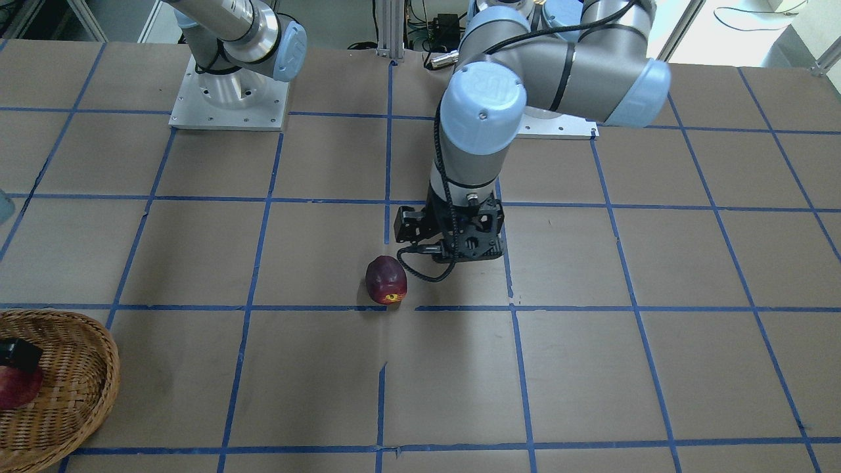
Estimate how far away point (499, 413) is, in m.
0.769
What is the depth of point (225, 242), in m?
0.903
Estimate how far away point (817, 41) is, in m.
2.310
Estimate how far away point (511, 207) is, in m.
0.984
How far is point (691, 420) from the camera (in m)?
0.779
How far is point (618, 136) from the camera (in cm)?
109.5
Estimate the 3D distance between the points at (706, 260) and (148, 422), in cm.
107.3
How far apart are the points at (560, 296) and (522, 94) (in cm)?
55.2
